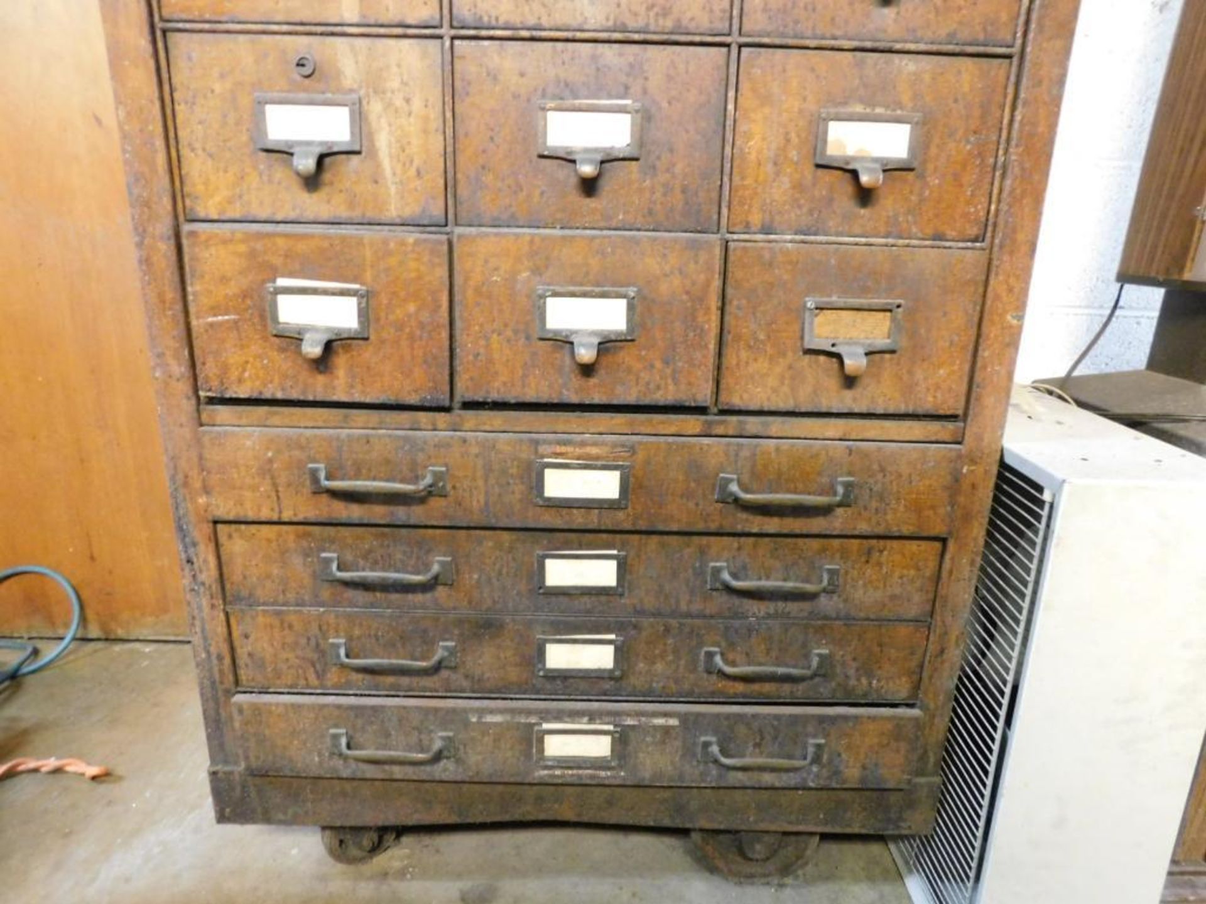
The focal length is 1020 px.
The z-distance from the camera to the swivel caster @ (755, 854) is 93 cm.
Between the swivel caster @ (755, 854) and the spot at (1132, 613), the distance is 40 cm.
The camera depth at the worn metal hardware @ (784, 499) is 77 cm.
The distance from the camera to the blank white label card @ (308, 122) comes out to 70 cm.
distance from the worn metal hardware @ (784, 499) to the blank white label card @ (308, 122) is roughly 44 cm
